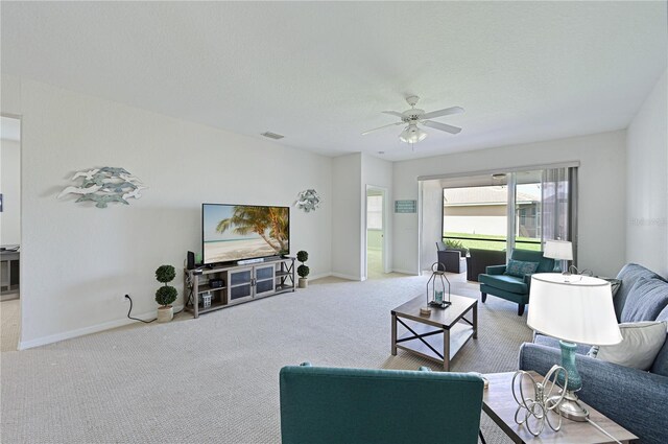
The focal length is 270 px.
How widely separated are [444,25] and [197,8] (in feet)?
5.39

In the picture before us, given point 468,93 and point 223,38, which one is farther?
point 468,93

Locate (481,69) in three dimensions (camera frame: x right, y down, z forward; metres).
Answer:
(1.31, -1.35, 2.43)

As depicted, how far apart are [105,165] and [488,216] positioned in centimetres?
831

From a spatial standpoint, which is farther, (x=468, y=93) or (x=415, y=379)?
(x=468, y=93)

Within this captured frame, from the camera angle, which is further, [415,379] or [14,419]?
[14,419]

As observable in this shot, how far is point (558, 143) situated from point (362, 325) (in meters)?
4.48

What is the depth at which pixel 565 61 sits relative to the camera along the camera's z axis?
2285mm

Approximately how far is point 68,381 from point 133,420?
90cm

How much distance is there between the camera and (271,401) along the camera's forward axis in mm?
1975

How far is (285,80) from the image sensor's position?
8.75 feet

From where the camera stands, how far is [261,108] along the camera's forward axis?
3.35 m

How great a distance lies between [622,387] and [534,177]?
450 centimetres

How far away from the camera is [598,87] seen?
8.99 feet

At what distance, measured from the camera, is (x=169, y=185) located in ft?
12.3

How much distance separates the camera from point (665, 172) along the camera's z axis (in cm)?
238

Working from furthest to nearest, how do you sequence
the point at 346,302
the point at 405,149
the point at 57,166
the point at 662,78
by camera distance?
the point at 405,149
the point at 346,302
the point at 57,166
the point at 662,78

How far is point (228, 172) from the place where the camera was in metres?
4.37

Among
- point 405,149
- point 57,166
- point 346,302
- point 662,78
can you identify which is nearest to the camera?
point 662,78

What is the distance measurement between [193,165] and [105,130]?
3.37 feet

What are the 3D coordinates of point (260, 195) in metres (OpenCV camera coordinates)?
(-1.30, -0.46, 4.84)

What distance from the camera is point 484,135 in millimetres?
4383

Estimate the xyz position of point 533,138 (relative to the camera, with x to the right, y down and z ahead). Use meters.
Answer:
(3.33, -1.39, 4.55)
